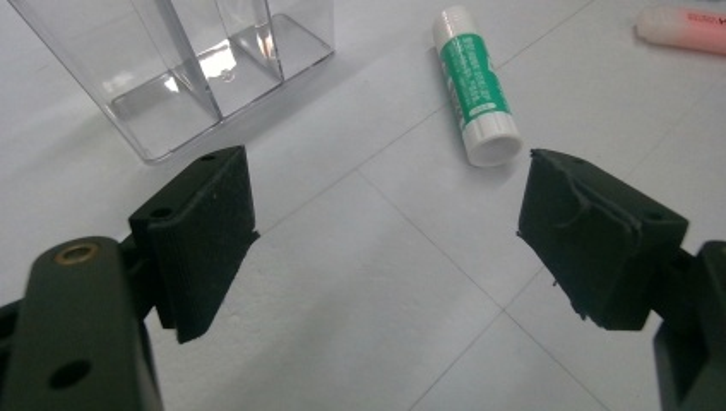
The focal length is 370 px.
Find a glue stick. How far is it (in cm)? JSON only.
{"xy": [492, 141], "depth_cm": 16.8}
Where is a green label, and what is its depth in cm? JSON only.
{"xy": [473, 81], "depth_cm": 18.3}
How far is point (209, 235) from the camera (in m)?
0.083
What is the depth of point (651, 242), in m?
0.070
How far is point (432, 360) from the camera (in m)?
0.141
